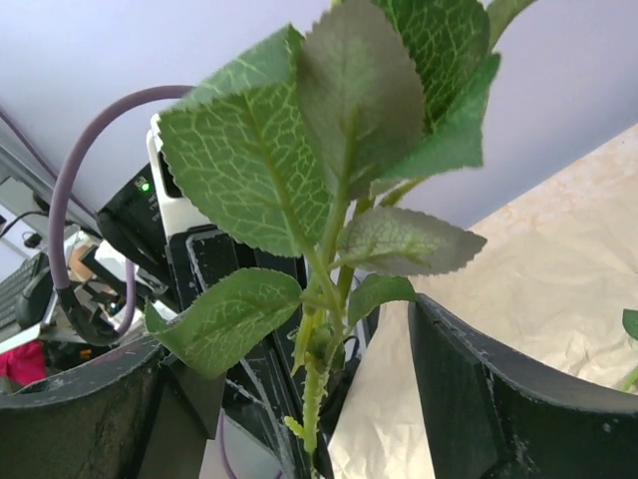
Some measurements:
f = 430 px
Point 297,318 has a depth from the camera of 20.4 cm.
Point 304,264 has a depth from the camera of 22.5 cm.
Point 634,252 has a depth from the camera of 49.7 cm.
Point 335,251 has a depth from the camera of 9.5 cm.
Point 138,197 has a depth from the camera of 27.7 cm.
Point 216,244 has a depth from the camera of 21.0 cm.
